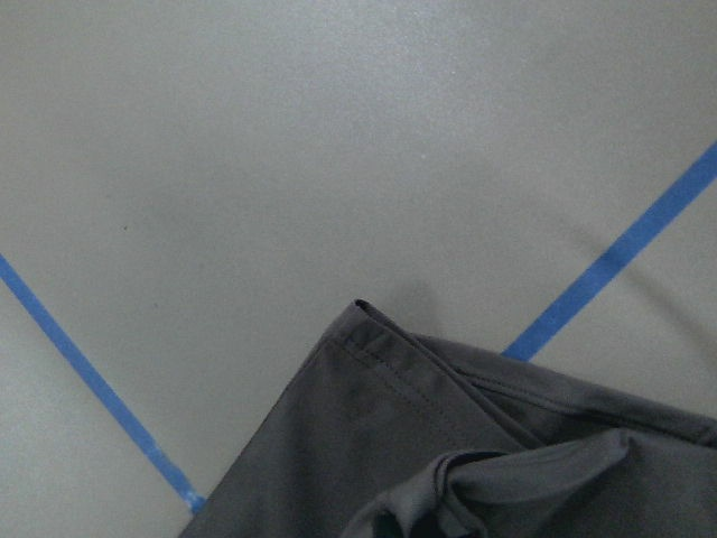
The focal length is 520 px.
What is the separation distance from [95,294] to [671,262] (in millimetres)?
279

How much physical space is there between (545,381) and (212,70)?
21.9 centimetres

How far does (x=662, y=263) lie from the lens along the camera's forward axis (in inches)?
8.18

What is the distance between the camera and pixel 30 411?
0.960 feet

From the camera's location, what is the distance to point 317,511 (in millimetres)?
239

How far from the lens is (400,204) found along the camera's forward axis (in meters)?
0.236

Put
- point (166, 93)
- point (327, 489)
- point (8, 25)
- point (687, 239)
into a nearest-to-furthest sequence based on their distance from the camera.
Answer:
point (687, 239) < point (327, 489) < point (166, 93) < point (8, 25)

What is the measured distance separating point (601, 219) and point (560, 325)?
0.047m

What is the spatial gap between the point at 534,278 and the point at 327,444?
119 millimetres

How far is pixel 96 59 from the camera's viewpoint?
0.285 meters

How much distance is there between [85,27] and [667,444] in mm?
350

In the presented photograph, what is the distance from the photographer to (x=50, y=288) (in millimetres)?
292

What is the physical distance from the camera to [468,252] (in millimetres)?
227

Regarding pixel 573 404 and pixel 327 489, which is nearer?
pixel 573 404

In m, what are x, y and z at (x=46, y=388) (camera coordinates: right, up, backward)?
(-0.176, -0.068, -0.290)

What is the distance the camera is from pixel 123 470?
0.903ft

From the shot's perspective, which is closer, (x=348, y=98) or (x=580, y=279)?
(x=580, y=279)

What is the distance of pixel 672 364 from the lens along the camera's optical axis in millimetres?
206

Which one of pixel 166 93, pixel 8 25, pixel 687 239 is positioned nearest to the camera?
pixel 687 239

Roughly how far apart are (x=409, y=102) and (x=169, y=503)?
233mm

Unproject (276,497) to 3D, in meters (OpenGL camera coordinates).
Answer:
(-0.040, -0.108, -0.244)

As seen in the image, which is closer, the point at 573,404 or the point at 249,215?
the point at 573,404

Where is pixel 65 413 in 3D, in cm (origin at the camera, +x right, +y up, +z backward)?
(-16.3, -8.1, -28.6)
